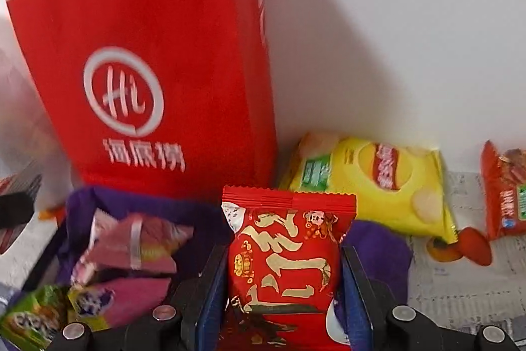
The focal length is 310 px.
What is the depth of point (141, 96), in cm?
22.4
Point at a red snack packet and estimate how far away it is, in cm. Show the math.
Position in the image: (284, 269)
Edge pixels: (228, 273), (340, 278)
Size in the image = sqrt((340 - 228)**2 + (278 - 273)**2) = 112 px
Actual size ~ 3.8 cm
Distance = focal length * actual size / size in the image = 310 * 3.8 / 112 = 10.5 cm
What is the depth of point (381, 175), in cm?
30.5
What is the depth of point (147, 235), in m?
0.241
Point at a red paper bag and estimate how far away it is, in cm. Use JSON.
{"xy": [145, 47], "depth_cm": 19.2}
